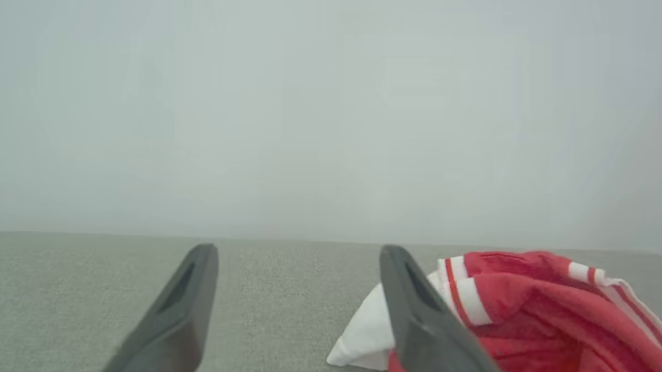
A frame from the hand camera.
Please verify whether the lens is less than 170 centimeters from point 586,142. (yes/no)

Yes

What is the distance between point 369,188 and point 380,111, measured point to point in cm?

I get 11.2 centimeters.

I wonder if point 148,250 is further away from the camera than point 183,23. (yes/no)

No

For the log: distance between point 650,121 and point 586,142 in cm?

Best guess: 12.0 centimeters.

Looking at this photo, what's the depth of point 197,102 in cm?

Roughly 52.3 centimeters.

